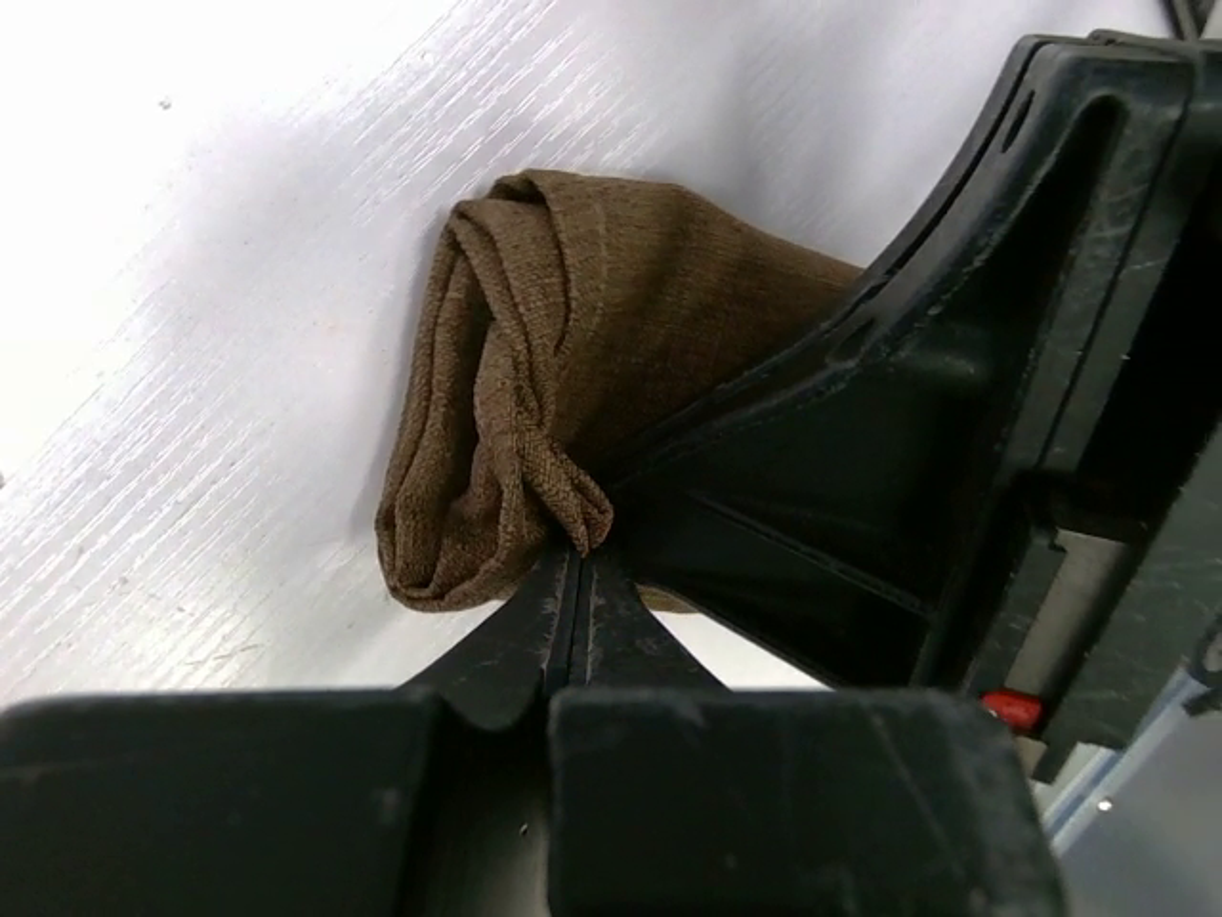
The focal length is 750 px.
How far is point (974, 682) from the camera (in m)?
0.11
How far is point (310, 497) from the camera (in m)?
0.15
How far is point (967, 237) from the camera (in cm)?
9.2
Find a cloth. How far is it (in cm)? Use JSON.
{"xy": [592, 304], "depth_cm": 13.8}
